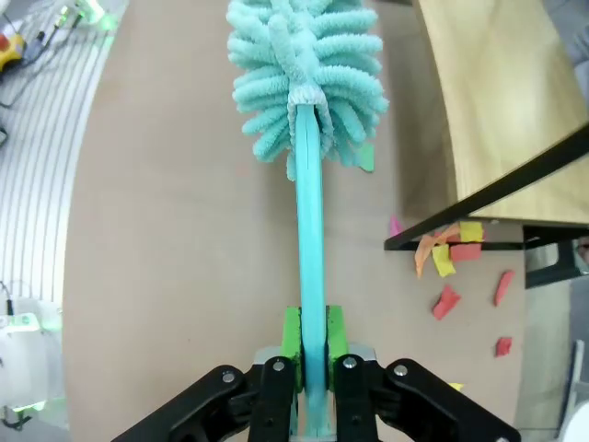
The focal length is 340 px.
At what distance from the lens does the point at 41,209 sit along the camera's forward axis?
54.9cm

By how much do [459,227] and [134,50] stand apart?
511 mm

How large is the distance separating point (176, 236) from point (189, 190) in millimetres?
56

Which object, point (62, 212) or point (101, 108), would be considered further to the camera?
point (62, 212)

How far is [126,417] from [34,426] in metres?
0.302

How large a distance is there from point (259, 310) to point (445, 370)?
0.710 feet

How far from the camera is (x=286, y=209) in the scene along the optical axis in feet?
1.198

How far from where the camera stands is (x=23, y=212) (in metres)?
0.551

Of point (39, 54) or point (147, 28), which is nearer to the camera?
point (147, 28)

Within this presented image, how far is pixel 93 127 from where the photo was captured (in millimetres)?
415

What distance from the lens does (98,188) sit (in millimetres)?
399

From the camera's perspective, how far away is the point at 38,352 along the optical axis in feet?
1.366

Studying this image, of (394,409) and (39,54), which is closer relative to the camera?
(394,409)

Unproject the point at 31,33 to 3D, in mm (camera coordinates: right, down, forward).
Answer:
(-722, -561, 630)

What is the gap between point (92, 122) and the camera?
16.40 inches

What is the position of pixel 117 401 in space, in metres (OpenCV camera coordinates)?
(-0.212, 0.215, 0.350)

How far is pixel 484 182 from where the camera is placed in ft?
0.616

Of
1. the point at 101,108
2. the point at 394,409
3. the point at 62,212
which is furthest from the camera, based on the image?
the point at 62,212

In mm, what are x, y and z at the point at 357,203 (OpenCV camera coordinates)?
(78, -29, 358)

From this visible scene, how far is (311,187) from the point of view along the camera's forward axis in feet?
0.399

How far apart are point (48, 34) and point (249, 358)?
3.068 ft

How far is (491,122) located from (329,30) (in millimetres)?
142

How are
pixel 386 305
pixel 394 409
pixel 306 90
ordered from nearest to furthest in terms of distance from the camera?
pixel 394 409 < pixel 306 90 < pixel 386 305
